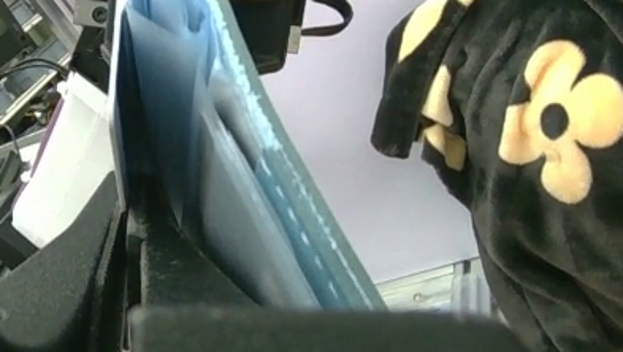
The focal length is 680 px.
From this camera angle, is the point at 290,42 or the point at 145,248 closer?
the point at 145,248

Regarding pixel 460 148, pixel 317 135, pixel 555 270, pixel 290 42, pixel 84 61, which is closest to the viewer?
pixel 290 42

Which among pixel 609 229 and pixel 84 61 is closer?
pixel 84 61

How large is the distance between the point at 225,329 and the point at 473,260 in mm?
801

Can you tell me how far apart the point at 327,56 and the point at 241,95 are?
61.2 centimetres

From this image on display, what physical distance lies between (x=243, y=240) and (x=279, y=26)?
134mm

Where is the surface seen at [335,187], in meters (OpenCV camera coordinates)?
(0.023, 0.012, 0.797)

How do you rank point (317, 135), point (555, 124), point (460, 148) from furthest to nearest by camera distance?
point (317, 135), point (460, 148), point (555, 124)

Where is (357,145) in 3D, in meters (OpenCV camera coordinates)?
(0.045, -0.034, 0.755)

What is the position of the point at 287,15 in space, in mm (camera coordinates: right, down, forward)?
(-8, -52, 222)

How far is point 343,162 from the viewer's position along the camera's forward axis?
772 millimetres

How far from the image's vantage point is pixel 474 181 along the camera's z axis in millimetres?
645

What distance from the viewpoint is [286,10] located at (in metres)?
0.221

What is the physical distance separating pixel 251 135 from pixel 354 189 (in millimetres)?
694

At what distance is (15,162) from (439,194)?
0.452m

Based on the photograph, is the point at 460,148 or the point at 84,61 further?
the point at 460,148

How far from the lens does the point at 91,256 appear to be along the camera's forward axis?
9.2cm

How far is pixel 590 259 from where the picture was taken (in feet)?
1.787

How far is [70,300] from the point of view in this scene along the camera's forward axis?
0.252ft

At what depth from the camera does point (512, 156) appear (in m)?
0.552

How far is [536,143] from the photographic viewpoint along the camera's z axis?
0.537 meters

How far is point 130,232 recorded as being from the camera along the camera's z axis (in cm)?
10.4

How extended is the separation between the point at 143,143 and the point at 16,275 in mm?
40
